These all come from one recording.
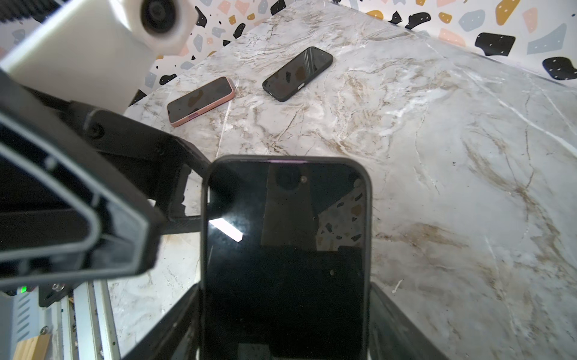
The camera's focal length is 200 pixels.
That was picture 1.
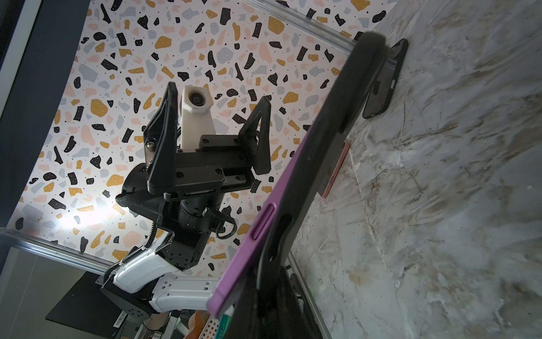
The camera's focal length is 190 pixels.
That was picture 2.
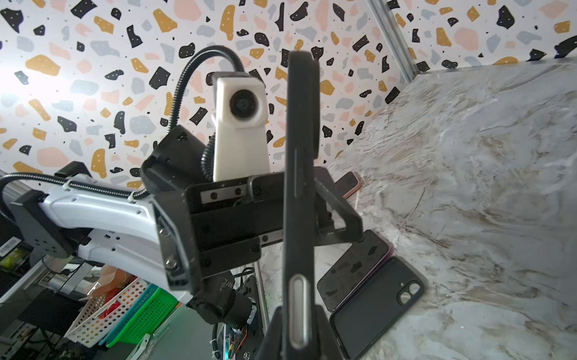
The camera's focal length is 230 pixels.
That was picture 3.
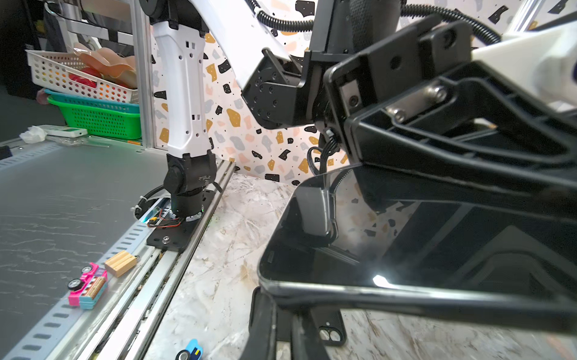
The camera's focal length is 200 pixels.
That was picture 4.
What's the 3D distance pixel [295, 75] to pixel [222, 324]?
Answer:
About 32.9 cm
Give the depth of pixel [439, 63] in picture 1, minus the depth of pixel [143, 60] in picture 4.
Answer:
-20.2 cm
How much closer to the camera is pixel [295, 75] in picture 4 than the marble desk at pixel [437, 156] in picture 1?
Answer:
6.6 cm
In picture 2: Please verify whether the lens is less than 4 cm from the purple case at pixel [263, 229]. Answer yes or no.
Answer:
No
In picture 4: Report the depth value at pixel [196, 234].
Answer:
About 42.0 cm
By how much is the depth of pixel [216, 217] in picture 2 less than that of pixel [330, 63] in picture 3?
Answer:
43.9 cm
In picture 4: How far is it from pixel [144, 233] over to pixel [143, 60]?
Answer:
About 47.9 cm
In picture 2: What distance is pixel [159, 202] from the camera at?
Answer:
About 25.5 cm
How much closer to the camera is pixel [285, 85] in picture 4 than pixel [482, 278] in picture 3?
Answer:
7.2 cm
